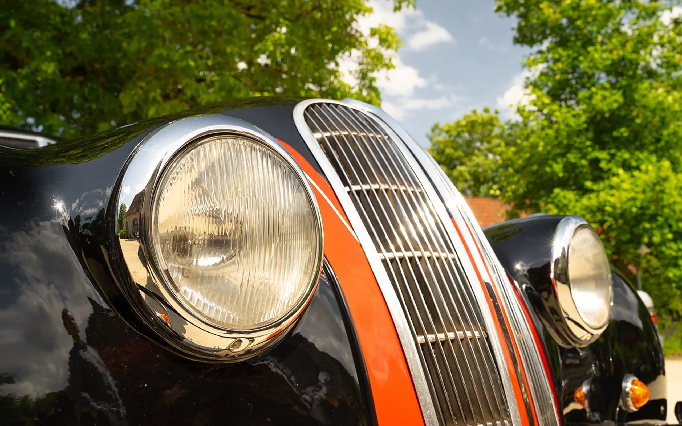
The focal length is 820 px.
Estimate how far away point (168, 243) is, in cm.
79.7
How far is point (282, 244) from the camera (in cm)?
86.2
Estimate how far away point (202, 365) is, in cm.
82.1
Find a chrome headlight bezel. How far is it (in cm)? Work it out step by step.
Pixel: (146, 262)
Opposite edges: (179, 121), (208, 360)
Size in pixels = √((208 − 179)² + (360 − 121)²) = 241 px
True size ≈ 23.5 cm
Distance = focal length × true size ÷ size in pixels = 820 × 23.5 ÷ 241 = 80.0 cm
